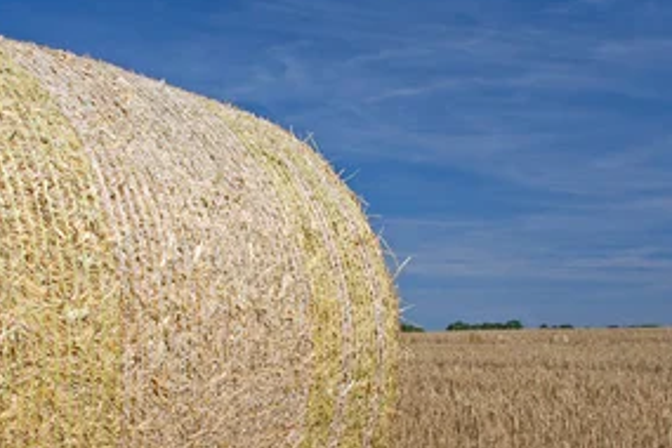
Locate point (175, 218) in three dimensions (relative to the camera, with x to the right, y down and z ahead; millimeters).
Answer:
(-568, -22, 3947)

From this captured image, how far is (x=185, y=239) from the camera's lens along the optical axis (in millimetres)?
3956

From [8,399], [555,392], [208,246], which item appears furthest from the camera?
[555,392]

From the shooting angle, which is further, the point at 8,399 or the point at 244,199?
the point at 244,199

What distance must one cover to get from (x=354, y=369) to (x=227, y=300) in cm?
92

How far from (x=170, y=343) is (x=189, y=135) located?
99 cm

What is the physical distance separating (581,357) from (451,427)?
9103 millimetres

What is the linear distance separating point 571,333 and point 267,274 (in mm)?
22917

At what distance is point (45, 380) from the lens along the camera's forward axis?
134 inches

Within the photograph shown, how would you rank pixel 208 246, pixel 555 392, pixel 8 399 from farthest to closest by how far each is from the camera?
1. pixel 555 392
2. pixel 208 246
3. pixel 8 399

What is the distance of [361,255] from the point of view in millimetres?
5042

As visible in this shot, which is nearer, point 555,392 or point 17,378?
point 17,378

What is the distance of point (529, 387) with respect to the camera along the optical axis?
41.2 feet

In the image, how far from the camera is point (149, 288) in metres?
3.74

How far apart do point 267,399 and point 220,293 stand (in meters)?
0.49

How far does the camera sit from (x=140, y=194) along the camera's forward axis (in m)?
3.88

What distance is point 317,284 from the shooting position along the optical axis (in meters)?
4.58

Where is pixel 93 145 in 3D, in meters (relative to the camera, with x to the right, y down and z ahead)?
(-0.84, -0.27, 3.85)

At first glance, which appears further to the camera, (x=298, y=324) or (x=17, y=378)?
(x=298, y=324)

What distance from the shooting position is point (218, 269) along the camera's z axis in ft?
13.2

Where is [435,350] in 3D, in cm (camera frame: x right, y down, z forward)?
(183, 235, 2102)

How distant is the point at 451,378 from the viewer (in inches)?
544

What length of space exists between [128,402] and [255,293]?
750 millimetres
